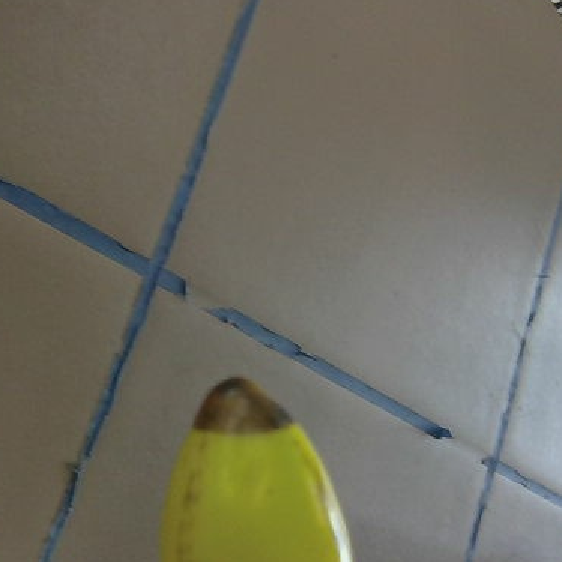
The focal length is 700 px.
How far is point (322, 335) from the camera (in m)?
0.465
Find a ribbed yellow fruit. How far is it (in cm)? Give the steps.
Location: (257, 556)
Opposite edges: (164, 516), (341, 516)
Size in the image = 341 - 164 = 177 px
Real size: about 3.4 cm
Depth = focal length * real size / size in the image = 700 * 3.4 / 177 = 13.4 cm
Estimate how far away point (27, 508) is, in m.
0.342
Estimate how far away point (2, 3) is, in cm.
31.7
